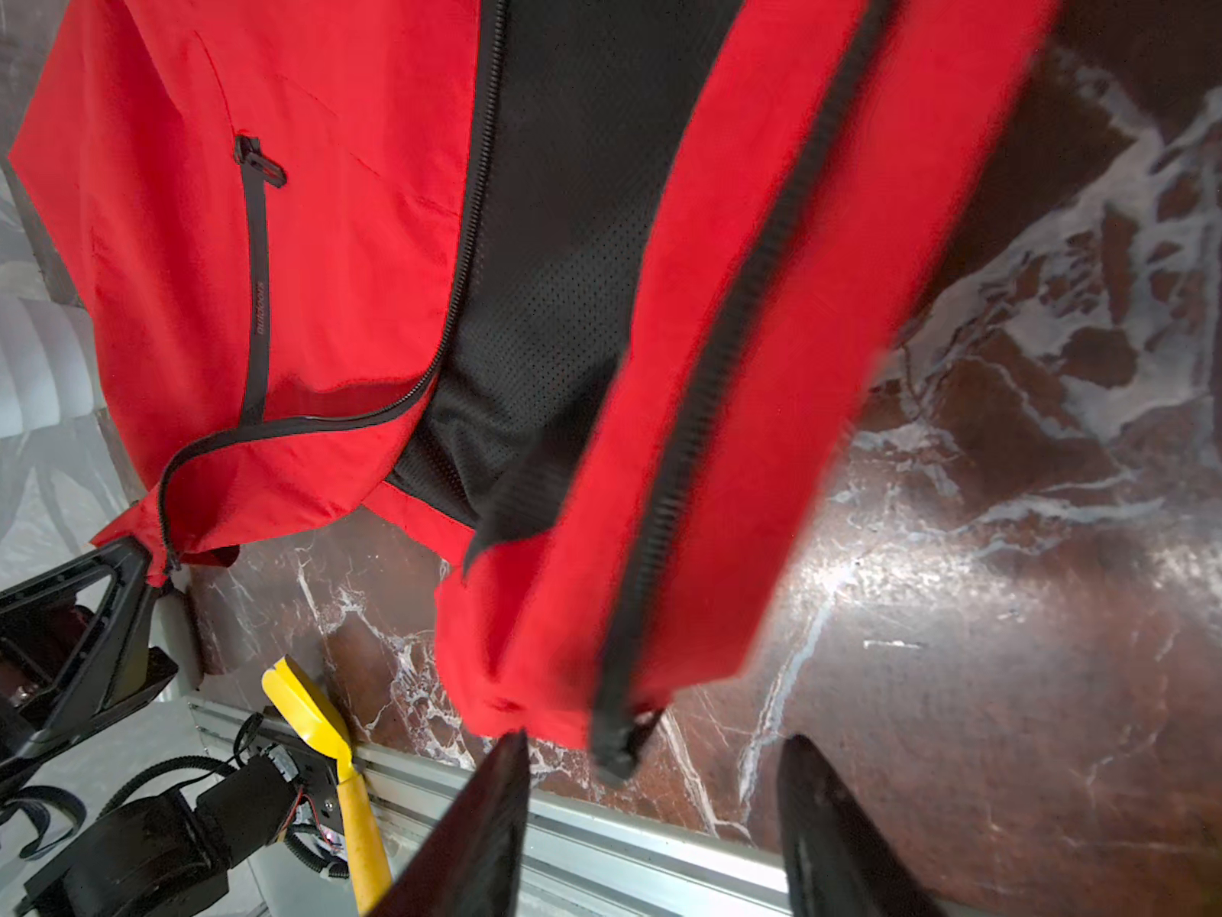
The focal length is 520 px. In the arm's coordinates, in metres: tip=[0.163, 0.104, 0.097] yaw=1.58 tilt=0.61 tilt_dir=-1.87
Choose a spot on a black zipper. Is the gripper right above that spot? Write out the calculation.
Black zipper: at (261, 431)
Where the gripper would land: (797, 557)
Offset right in the picture ≈ -0.244 m
Offset up in the picture ≈ 0.019 m
Picture right, in the arm's axes = (cos(yaw), sin(yaw)) = (cos(1.58), sin(1.58)) = (-0.009, 1.000)
Picture up, in the arm's axes = (-sin(yaw), cos(yaw)) = (-1.000, -0.009)
Move = offset right · picture right + offset up · picture up = -0.244 · (-0.009, 1.000) + 0.019 · (-1.000, -0.009) = (-0.017, -0.244) m
Target = tip + move = (0.163, 0.104) + (-0.017, -0.244) = (0.146, -0.140) m
Length of the move = √((-0.017)² + (-0.244)²) = 0.245 m
Lined up (within 0.02 m)? 0.245 ≥ 0.02, so no
